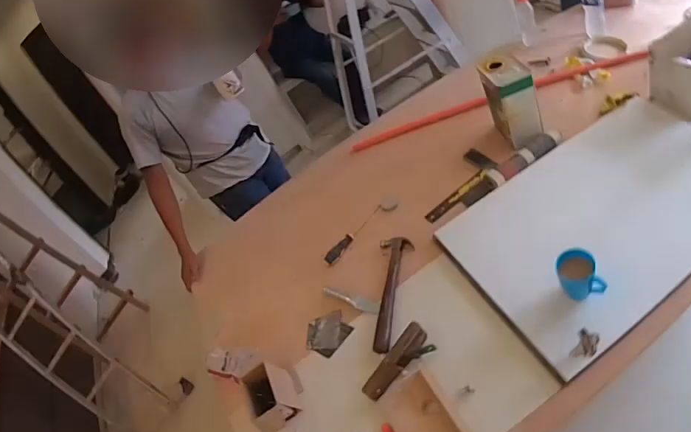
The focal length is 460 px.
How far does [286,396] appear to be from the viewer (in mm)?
1015

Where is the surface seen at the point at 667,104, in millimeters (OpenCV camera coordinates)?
(908, -363, 1057)

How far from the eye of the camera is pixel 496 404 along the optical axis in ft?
2.564

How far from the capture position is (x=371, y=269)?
116.6cm

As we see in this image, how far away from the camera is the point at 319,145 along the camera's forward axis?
3.439 metres

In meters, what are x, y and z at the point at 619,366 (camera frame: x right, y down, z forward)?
(0.525, 0.291, 0.732)

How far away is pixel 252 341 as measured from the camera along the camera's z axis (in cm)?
125.9

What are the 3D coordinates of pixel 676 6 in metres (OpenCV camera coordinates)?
(1.283, -0.948, 1.381)

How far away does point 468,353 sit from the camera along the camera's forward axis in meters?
0.894

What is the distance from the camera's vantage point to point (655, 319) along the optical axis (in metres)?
0.722

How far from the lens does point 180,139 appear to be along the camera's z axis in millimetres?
1535

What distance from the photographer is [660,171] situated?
2.978 ft
